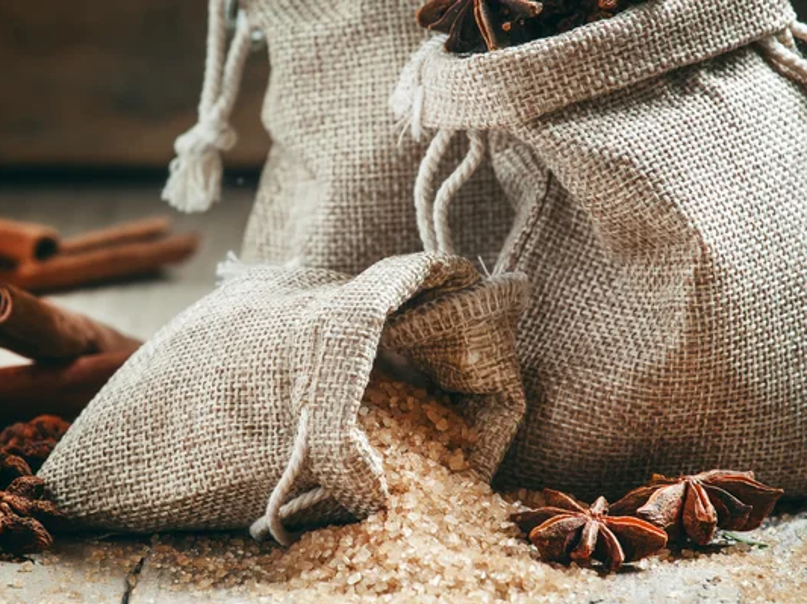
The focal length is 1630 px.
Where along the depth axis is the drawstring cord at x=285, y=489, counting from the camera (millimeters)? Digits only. 267
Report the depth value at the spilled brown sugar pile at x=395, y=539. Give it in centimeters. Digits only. 26.5
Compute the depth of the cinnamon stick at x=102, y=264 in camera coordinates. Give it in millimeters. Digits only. 464
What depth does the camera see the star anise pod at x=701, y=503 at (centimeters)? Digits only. 27.2
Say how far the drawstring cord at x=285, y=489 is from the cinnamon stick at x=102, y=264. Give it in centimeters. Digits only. 21.0
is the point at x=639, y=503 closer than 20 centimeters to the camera No.
